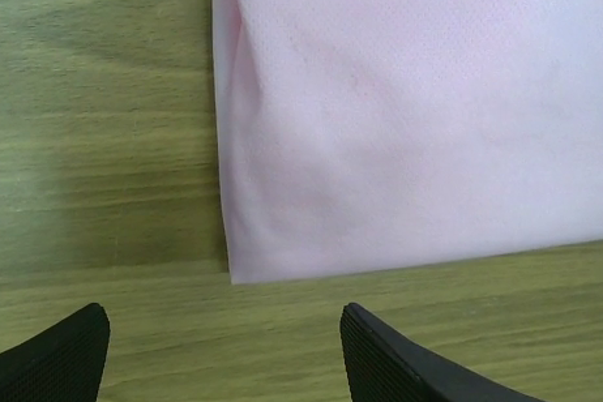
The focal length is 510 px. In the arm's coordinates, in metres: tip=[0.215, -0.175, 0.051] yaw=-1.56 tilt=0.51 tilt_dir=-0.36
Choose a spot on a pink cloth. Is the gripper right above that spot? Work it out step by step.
Pink cloth: at (437, 97)
Where the gripper would land: (203, 251)
Offset right in the picture ~ 0.076 m
Offset up in the picture ~ 0.055 m
Picture right, in the arm's axes = (cos(yaw), sin(yaw)) = (cos(-1.56), sin(-1.56)) = (0.011, -1.000)
Picture up, in the arm's axes = (-sin(yaw), cos(yaw)) = (1.000, 0.011)
Move = offset right * picture right + offset up * picture up = 0.076 * (0.011, -1.000) + 0.055 * (1.000, 0.011) = (0.056, -0.075) m
Target = tip + move = (0.215, -0.175) + (0.056, -0.075) = (0.271, -0.250) m
Distance to move = sqrt(0.056**2 + (-0.075)**2) = 0.094 m
Lined up (within 0.02 m)? 0.094 >= 0.02, so no
